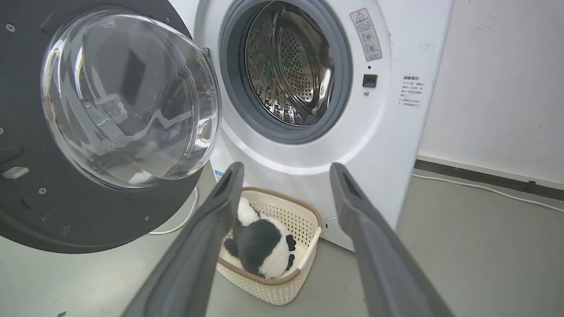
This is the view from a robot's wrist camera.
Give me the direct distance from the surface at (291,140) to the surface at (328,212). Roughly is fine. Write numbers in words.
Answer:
twenty-one centimetres
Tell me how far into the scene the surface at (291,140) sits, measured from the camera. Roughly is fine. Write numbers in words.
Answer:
fifty-four centimetres
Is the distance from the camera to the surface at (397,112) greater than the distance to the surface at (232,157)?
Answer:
no
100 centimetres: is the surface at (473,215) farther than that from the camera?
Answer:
no
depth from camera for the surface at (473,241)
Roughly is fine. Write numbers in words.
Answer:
sixty-one centimetres
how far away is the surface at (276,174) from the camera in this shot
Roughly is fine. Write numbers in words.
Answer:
sixty-one centimetres
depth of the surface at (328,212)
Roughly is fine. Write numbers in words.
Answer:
fifty-six centimetres
